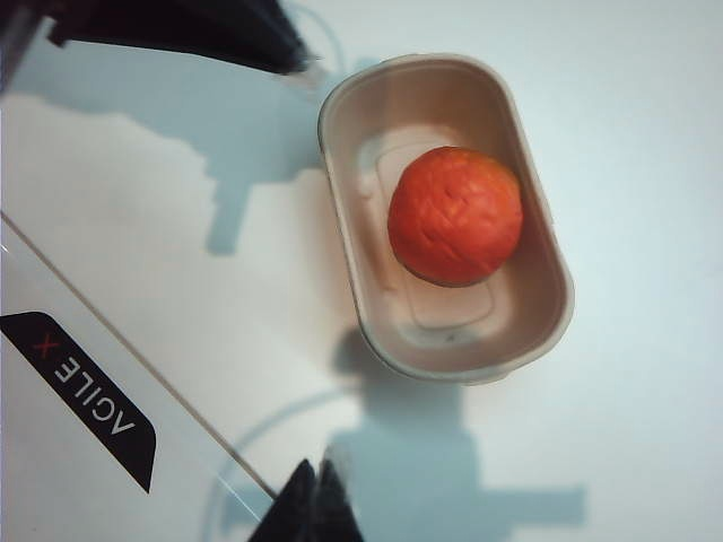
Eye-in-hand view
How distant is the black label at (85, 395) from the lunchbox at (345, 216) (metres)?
0.191
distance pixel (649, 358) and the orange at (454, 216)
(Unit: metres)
0.154
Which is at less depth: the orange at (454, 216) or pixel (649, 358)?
orange at (454, 216)
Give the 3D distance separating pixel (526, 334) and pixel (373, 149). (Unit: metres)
0.154
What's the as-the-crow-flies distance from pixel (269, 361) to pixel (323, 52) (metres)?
0.220
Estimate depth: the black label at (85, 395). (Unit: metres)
0.311
